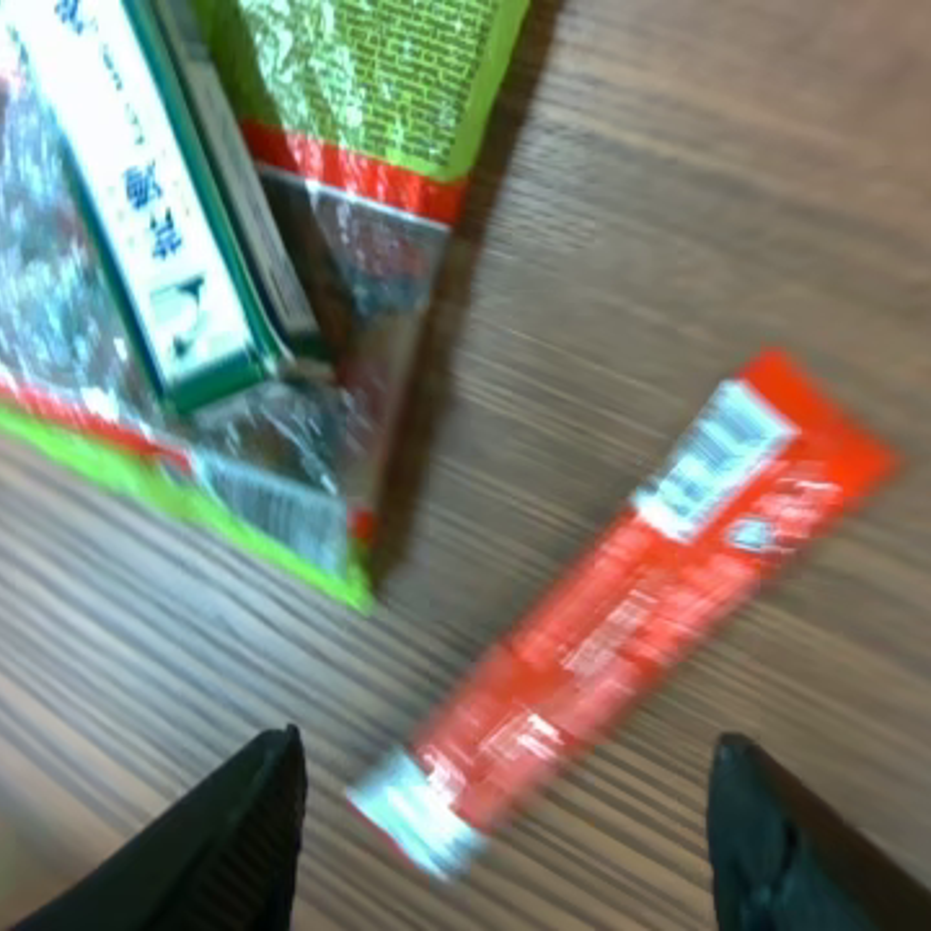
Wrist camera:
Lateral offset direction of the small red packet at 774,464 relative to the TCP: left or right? right
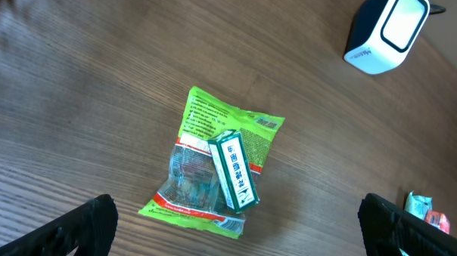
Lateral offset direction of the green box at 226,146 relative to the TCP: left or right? left
